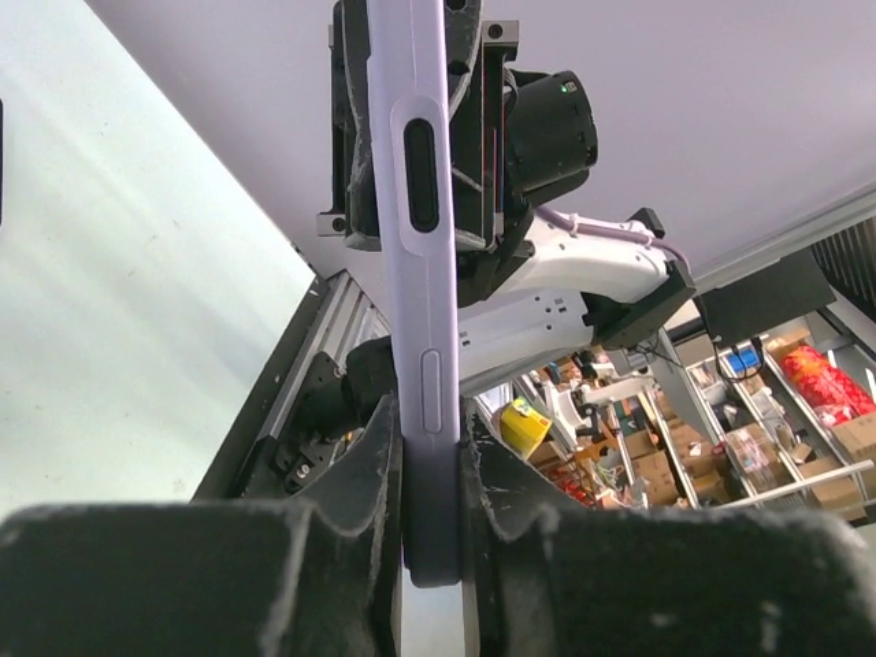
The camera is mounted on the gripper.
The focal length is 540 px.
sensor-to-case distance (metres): 0.106
